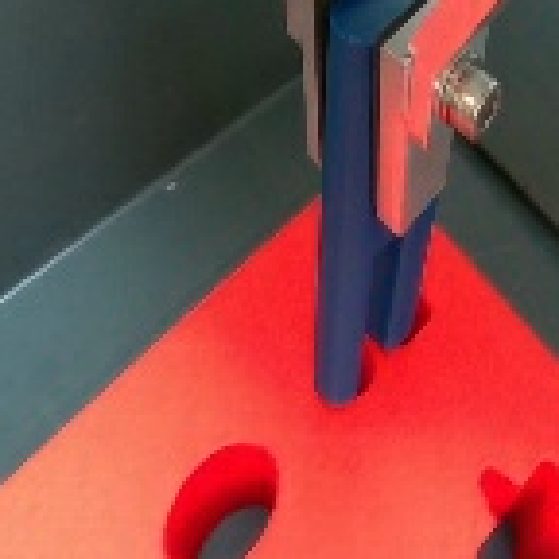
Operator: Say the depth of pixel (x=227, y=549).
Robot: ~225 mm.
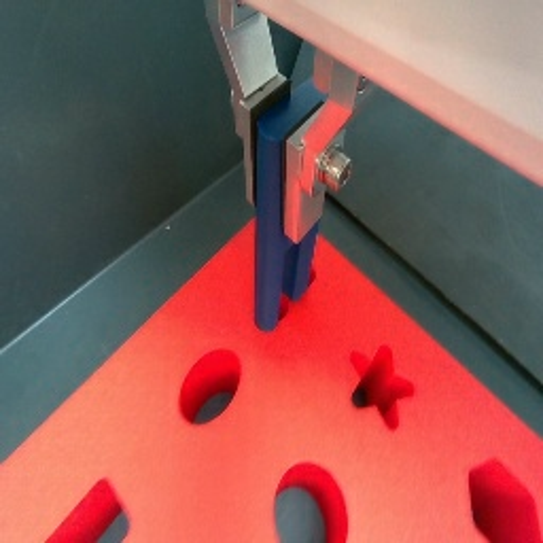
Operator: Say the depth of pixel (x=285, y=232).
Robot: ~142 mm.
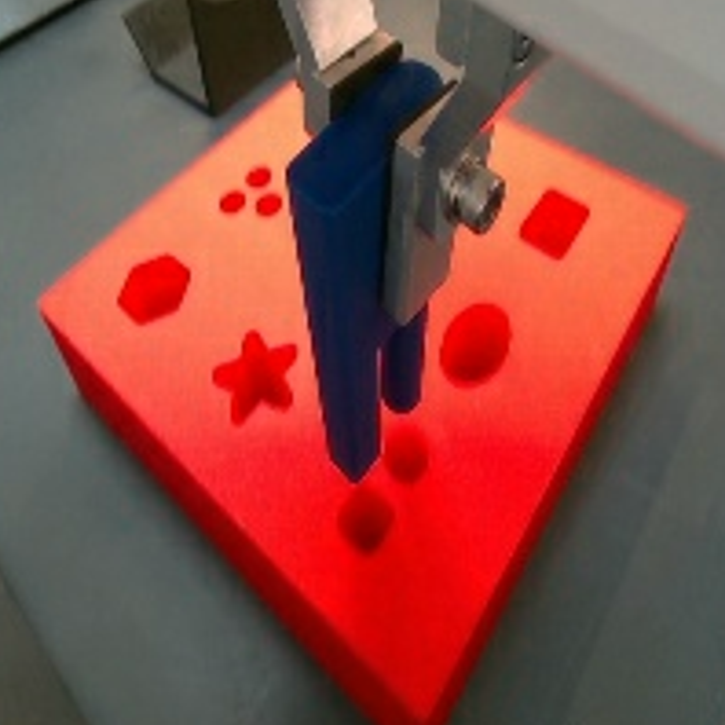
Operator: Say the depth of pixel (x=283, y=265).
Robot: ~277 mm.
